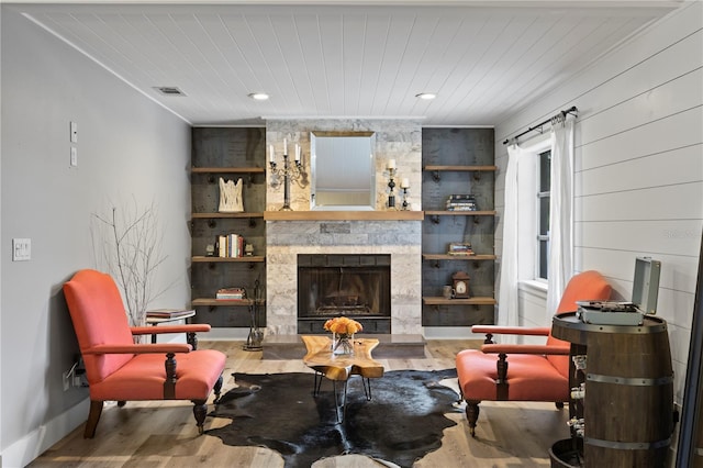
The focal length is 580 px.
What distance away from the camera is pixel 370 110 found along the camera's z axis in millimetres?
5930

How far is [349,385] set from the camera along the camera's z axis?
4730 mm

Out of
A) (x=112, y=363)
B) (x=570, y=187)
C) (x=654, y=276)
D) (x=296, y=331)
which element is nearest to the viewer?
(x=654, y=276)

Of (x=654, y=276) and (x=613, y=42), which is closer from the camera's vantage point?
(x=654, y=276)

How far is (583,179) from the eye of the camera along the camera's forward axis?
4188 millimetres

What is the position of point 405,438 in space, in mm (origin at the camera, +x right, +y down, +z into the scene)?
(330, 1245, 3521)

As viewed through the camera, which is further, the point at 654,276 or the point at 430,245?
the point at 430,245

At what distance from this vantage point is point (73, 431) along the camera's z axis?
144 inches

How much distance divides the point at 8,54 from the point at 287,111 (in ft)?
10.3

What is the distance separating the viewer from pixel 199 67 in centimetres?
425

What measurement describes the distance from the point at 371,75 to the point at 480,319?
11.6 ft

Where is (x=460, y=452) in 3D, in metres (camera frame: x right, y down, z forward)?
(0.63, 1.26, 3.34)

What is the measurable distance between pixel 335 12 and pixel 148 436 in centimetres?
274

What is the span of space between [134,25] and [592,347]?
3.03m

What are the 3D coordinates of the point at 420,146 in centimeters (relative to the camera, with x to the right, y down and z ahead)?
(77, -97, 646)

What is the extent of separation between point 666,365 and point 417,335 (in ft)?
11.5

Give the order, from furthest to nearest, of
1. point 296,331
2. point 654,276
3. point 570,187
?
point 296,331
point 570,187
point 654,276

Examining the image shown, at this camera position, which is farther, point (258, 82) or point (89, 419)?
point (258, 82)

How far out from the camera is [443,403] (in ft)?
13.8

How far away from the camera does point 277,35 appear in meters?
3.57

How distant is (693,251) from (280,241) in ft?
14.2

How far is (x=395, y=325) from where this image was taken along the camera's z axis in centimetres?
645

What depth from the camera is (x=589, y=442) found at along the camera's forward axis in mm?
2746
